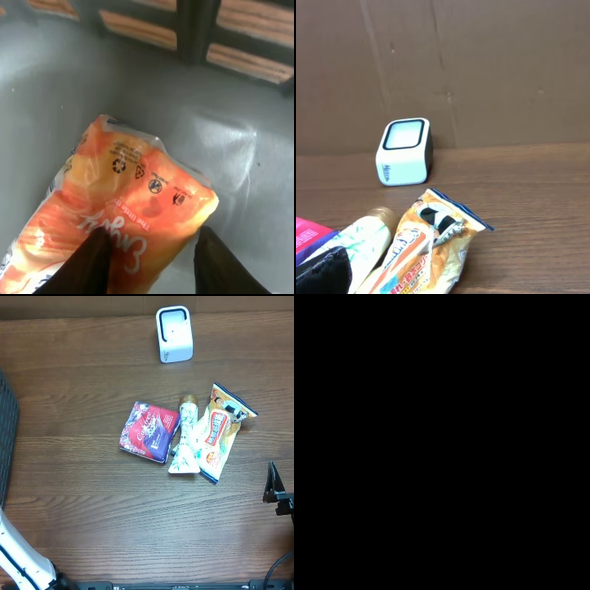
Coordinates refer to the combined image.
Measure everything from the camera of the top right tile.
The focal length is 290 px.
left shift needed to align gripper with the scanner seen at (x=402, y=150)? Yes
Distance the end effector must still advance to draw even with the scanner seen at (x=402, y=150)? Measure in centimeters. 40.0
